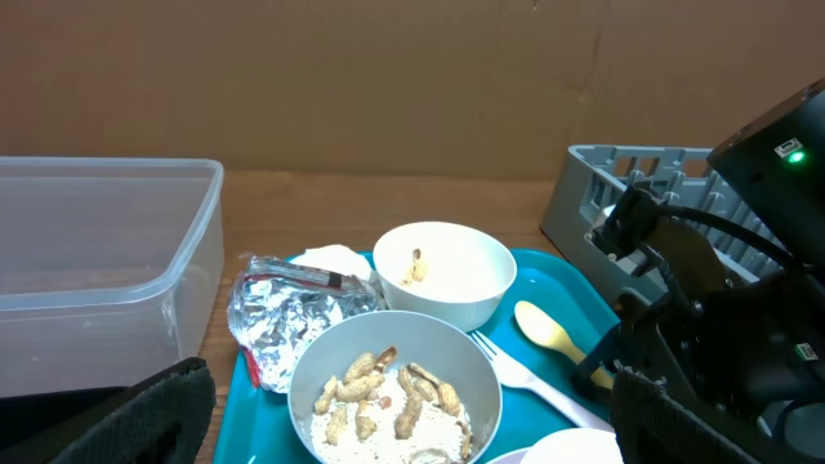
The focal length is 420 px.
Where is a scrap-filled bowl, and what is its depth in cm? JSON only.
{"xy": [431, 343], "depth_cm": 28.5}
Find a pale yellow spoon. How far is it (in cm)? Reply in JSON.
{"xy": [539, 328], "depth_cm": 34.0}
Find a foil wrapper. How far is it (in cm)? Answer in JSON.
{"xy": [290, 300], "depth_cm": 29.0}
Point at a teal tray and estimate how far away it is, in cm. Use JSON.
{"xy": [259, 437], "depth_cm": 25.0}
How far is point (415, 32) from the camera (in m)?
0.53
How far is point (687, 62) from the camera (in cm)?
58.8
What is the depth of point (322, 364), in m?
0.26
